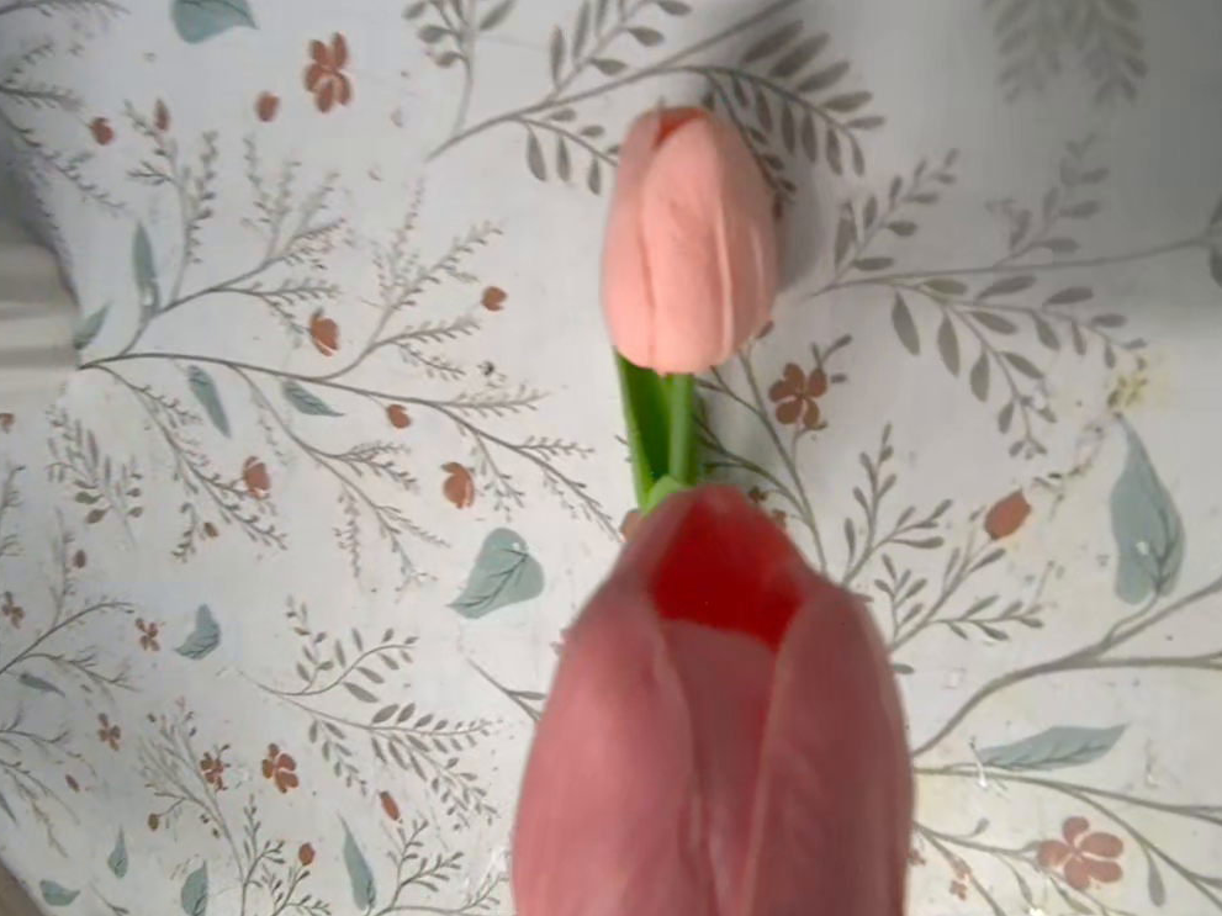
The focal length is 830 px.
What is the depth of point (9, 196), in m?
0.269
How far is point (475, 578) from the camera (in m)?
0.223
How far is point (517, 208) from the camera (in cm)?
19.3
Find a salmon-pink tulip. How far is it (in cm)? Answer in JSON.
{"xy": [686, 268], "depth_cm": 14.0}
